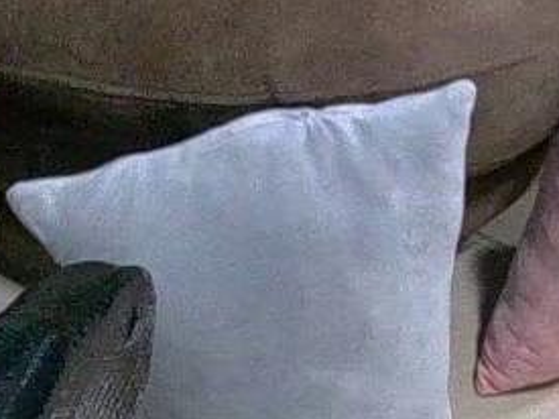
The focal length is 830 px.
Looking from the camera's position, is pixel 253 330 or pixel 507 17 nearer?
pixel 253 330

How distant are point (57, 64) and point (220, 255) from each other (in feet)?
0.522

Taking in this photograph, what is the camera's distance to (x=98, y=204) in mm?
489

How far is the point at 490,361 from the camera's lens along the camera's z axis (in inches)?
31.52

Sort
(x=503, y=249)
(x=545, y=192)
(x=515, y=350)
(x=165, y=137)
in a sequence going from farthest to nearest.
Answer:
(x=503, y=249) → (x=515, y=350) → (x=545, y=192) → (x=165, y=137)

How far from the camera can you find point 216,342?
49.9cm

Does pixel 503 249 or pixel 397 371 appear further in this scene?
pixel 503 249

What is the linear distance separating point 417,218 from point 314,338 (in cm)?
9.7

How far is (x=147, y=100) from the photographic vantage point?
0.532 m

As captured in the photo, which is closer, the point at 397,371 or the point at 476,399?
the point at 397,371

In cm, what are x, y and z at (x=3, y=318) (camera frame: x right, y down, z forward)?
(-2.6, 1.0, 8.3)

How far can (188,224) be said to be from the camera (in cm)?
48.8

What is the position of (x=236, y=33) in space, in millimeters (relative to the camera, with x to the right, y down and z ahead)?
(-26, -109, 521)

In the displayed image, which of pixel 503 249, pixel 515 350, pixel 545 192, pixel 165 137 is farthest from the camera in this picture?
pixel 503 249

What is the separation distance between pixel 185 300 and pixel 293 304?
0.206 ft

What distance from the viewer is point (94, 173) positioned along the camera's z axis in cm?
50.6

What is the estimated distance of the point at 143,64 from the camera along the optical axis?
52.2cm

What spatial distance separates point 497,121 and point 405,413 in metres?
0.234

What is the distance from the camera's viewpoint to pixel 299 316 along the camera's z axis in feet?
1.634

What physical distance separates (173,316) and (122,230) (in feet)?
0.189

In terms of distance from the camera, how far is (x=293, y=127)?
51.1 cm

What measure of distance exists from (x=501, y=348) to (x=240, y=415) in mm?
353

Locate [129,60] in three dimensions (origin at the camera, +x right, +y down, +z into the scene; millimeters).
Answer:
(-91, -91, 521)
